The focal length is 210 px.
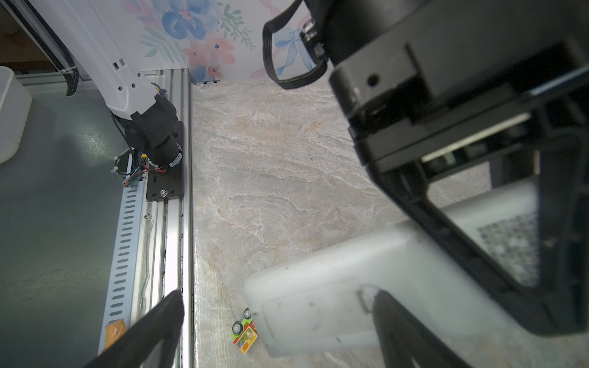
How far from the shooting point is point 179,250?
382 mm

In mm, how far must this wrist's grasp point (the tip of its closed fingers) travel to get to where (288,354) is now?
50

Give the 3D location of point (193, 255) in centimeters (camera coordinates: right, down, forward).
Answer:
(-15.7, 12.3, 37.9)

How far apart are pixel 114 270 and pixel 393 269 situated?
435 millimetres

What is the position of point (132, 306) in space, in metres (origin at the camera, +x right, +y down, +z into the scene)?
(-0.234, 0.184, 0.330)

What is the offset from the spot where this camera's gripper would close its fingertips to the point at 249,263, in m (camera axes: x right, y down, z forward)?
(-0.052, 0.084, 0.280)

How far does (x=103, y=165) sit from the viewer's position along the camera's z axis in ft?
1.482

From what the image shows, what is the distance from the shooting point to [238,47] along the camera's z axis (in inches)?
24.09

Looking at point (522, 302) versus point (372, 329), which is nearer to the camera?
point (522, 302)

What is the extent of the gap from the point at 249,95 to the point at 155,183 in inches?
13.01

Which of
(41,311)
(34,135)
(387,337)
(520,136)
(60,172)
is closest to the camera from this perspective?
(520,136)

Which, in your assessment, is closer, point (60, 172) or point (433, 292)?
point (433, 292)

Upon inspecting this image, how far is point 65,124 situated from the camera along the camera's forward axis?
501mm

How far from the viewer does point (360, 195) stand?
1.489ft

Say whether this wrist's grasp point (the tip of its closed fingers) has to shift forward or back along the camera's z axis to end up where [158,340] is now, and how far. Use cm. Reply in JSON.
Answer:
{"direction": "back", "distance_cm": 2.7}

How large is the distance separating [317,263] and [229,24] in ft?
2.134

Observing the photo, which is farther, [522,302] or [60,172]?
[60,172]

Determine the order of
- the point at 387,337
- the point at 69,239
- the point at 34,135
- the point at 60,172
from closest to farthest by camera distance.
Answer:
the point at 387,337 < the point at 69,239 < the point at 60,172 < the point at 34,135

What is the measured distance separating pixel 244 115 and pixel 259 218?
0.278m

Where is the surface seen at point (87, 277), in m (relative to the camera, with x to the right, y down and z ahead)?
(-0.320, 0.146, 0.346)

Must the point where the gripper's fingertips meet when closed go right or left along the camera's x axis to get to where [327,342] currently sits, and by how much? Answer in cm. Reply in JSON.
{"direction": "right", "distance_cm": 2.7}

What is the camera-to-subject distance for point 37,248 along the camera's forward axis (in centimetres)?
36.3

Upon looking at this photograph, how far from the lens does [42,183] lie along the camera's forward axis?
42.3cm

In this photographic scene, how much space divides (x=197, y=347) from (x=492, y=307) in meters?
0.362

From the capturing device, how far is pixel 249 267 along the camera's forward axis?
14.60 inches

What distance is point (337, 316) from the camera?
0.339ft

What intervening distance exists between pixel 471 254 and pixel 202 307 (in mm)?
366
